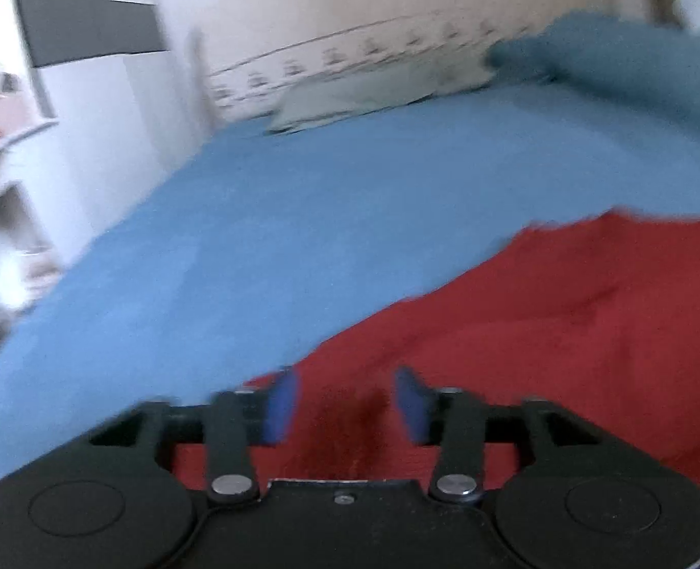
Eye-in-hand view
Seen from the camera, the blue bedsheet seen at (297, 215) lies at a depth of 17.4 in.
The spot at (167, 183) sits 31.9 in from the camera.
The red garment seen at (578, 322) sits 7.9 in from the camera.
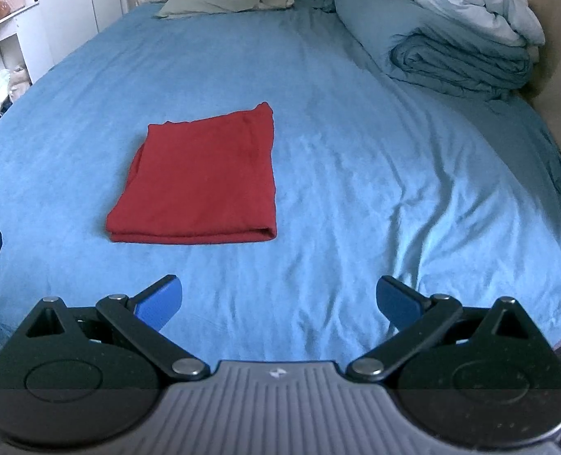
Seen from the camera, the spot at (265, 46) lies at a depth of 37.0 in.
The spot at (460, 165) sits 21.9 in from the camera.
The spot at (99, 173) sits 19.5 in from the camera.
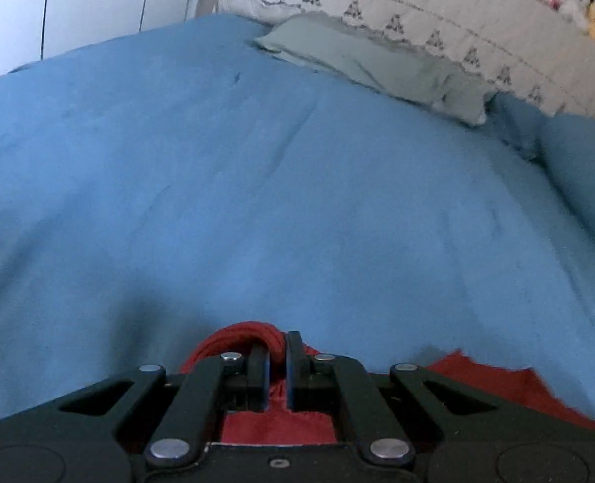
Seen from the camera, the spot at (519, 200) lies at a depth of 23.5 in.
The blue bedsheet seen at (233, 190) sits 13.5 in from the camera.
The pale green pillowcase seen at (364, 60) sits 35.1 in from the camera.
